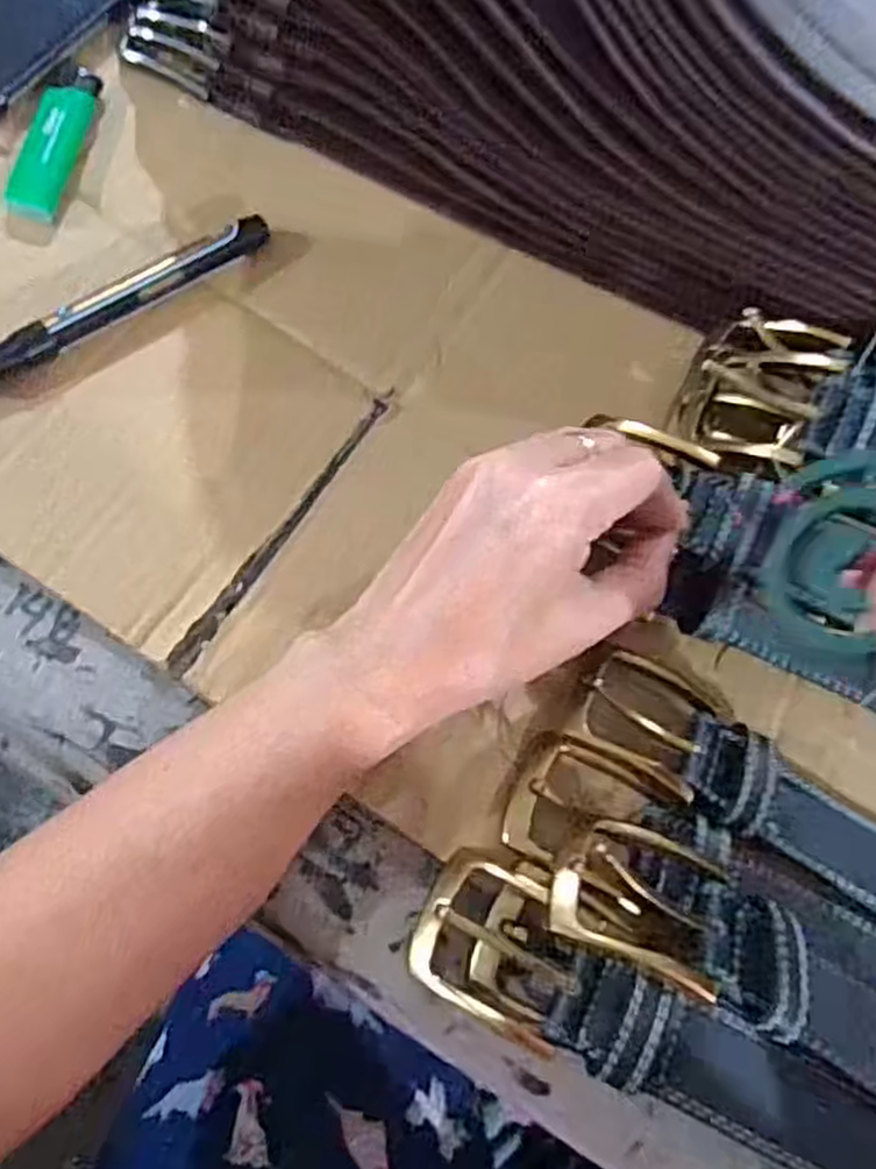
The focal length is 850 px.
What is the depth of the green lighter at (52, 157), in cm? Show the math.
Endpoints: (84, 69), (22, 224)
Physical size ≈ 7.6 cm
Size in pixels = √((84 − 22)² + (224 − 69)²) = 167 px
Depth = focal length × physical size / size in pixels = 850 × 7.6 / 167 = 38.7 cm
